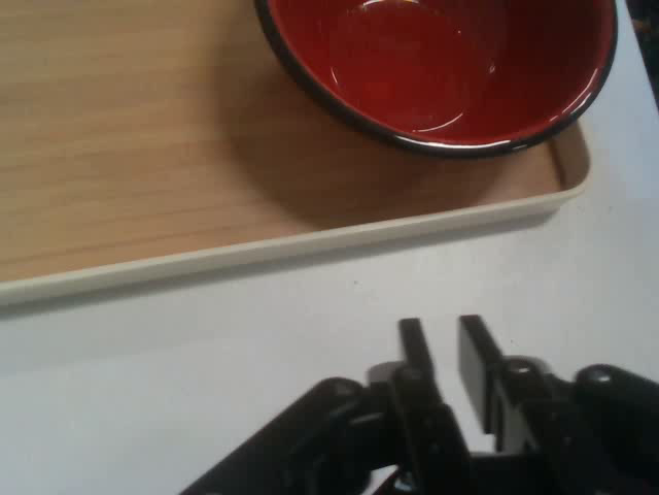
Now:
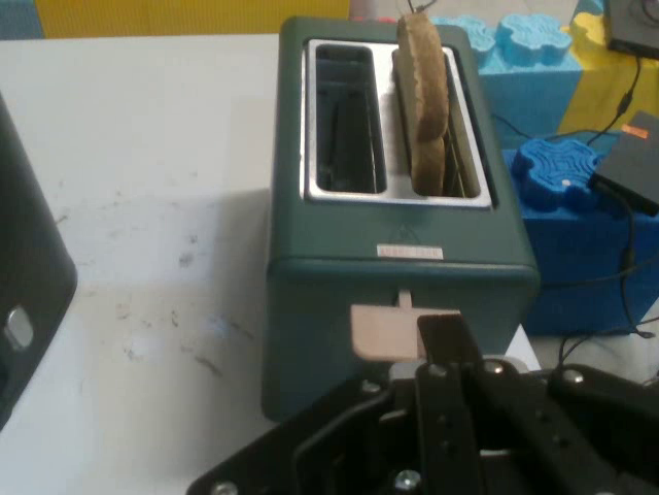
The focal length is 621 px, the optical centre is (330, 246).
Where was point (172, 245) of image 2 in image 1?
out of view
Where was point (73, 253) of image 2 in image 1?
out of view
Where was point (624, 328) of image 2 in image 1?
out of view
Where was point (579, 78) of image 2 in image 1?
out of view
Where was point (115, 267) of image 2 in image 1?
out of view
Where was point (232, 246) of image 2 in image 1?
out of view
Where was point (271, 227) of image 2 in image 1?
out of view
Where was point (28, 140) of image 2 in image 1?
out of view
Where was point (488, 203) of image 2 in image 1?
out of view
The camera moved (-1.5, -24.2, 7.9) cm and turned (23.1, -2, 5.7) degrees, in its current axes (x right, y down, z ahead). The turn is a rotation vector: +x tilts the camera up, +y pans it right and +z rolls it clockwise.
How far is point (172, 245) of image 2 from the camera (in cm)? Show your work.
Match in image 1: out of view, so can't triangulate
Depth ~ 48.4 cm
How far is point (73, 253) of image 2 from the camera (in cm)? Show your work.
Match in image 1: out of view, so can't triangulate
Depth ~ 47.2 cm
